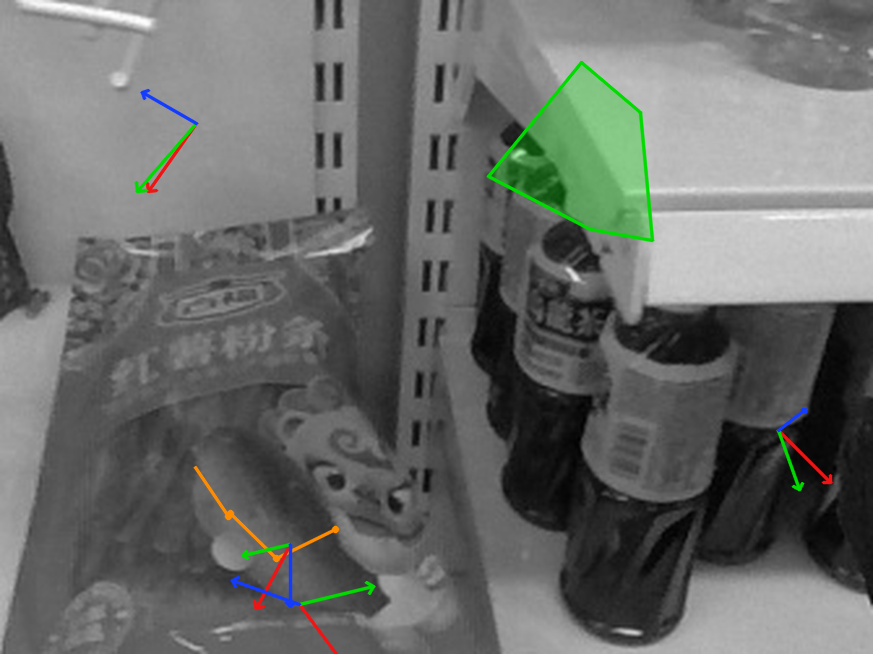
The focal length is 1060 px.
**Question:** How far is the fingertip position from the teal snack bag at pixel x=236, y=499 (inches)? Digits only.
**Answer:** 15.5

